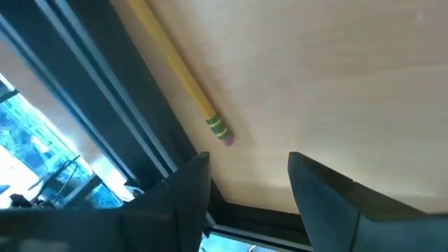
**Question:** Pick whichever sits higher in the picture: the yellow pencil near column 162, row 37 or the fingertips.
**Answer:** The yellow pencil near column 162, row 37

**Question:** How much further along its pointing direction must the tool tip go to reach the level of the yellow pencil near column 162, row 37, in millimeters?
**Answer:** 13

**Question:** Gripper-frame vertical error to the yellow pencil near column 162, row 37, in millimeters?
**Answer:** up 57

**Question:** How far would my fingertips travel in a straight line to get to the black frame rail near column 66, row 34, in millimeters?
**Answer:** 104

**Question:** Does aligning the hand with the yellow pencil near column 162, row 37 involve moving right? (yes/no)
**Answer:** No

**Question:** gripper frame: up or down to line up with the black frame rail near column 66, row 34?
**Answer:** up

